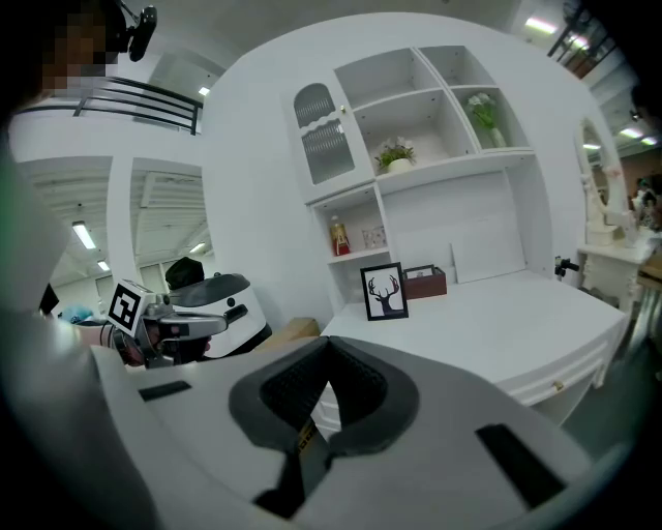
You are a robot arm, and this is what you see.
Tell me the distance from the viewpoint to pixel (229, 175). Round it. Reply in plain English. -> Somewhere near 112 centimetres.
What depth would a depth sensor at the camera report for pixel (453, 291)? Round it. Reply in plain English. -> Close to 58 centimetres.
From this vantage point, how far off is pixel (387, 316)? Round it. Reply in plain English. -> Around 55 centimetres.
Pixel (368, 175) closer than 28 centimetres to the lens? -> no
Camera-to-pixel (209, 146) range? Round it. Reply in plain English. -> 121 centimetres from the camera.
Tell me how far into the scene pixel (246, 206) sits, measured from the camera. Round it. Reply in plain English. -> Looks like 108 centimetres.
